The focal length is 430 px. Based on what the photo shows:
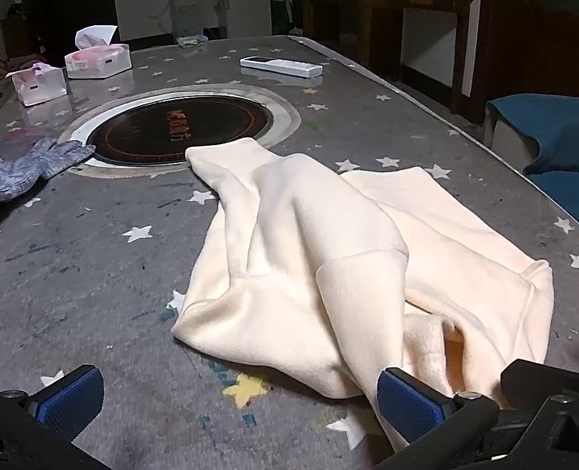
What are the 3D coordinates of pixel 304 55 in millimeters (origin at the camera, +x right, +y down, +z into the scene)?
(38, -373, 832)

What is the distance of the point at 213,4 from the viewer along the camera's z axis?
13.874ft

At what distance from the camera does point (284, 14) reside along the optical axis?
14.308 feet

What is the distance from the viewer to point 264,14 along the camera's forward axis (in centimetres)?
419.7

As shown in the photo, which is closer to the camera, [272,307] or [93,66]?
[272,307]

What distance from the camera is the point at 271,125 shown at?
1.652 ft

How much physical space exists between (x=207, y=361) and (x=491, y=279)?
0.564ft

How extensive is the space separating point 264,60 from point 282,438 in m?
0.693

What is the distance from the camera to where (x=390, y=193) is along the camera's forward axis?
0.331m

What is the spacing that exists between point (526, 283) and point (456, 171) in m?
0.212

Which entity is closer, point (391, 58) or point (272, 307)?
point (272, 307)

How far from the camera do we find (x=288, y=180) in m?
0.265

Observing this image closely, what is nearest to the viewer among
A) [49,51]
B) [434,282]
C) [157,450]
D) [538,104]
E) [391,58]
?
[157,450]

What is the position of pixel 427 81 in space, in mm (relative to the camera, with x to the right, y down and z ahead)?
(986, -1083, 2761)

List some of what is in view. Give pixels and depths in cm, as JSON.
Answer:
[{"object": "round black hotplate", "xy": [181, 133], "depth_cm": 49.7}, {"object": "bench", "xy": [77, 276], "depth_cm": 27.5}]

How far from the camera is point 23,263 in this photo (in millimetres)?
287

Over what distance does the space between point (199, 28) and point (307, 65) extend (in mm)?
4307

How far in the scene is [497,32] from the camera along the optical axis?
6.683ft
